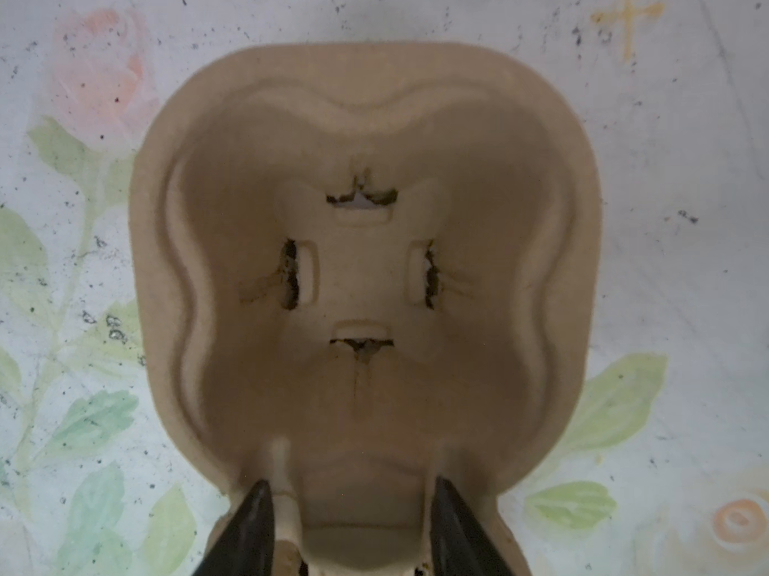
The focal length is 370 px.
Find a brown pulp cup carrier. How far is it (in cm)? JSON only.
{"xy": [364, 190], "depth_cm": 11.9}
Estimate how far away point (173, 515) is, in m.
0.17
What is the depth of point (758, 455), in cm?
16.0
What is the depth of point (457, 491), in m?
0.09
